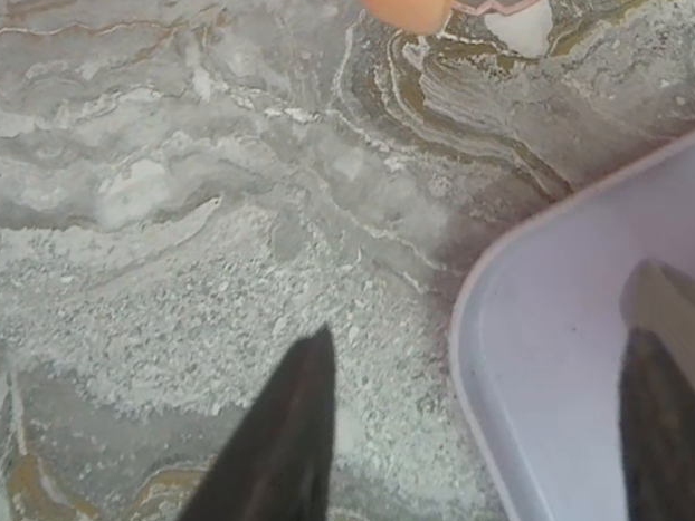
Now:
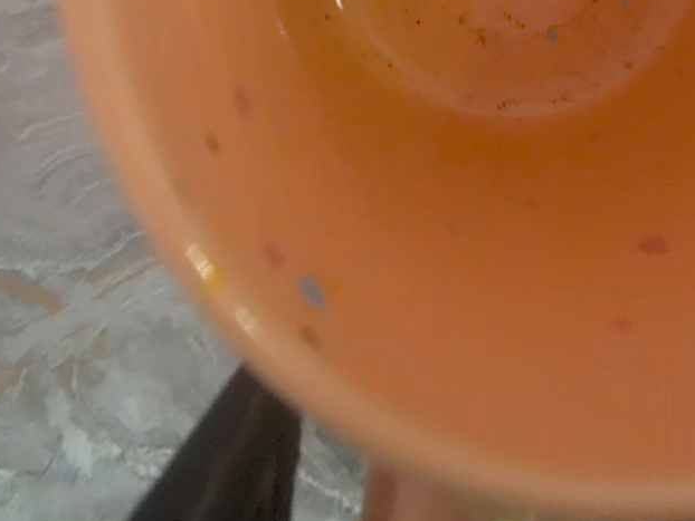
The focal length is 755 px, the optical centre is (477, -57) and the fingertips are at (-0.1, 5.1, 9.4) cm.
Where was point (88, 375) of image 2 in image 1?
[212, 36]
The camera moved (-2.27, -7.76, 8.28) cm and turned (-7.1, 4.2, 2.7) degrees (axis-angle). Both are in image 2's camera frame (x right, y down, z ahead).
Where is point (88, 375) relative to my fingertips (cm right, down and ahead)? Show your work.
In image 1: (212, 36)
Lens distortion: small
Without the rotation = (212, 36) rotated by (7.1, -4.2, -2.7) degrees = (153, -43)
Shift in y = -43 − 375 = -418 px
Pixels from centre = -43 − (-57) = 14 px
Depth = (focal length × move down − pixels from centre × move ahead) ÷ shift = (755 × (-7.76) − 14 × 8.28) ÷ (-418) = (-5858.8 − 115.92) ÷ (-418) = -5974.72 ÷ (-418) = 14.3 cm
Right of the camera ≈ -7.4 cm
Down from the camera ≈ 7.7 cm
Offset = (right, down, depth) − fingertips = (-7.4, 7.7, 14.3) − (-0.1, 5.1, 9.4) = (-7.3, 2.6, 4.9) cm
Between the fingers? no
